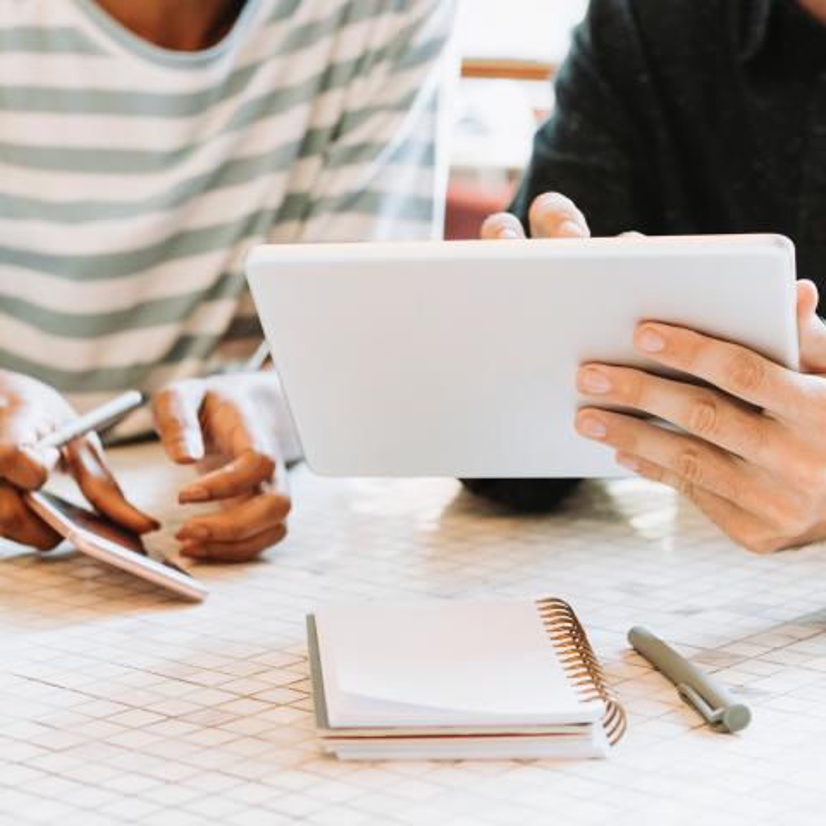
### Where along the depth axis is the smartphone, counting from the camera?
It's roughly 114.3 centimetres from the lens.

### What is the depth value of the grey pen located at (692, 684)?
Depth: 100.2 centimetres.

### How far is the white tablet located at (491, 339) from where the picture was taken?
The camera is 105.0 centimetres from the white tablet located at (491, 339).

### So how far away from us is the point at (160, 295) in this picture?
It's about 153.4 centimetres away.

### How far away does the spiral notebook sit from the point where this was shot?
I'd estimate 97.8 centimetres.

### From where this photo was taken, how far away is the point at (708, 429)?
Approximately 108.2 centimetres.

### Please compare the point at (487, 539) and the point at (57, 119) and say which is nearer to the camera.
Should be the point at (487, 539).

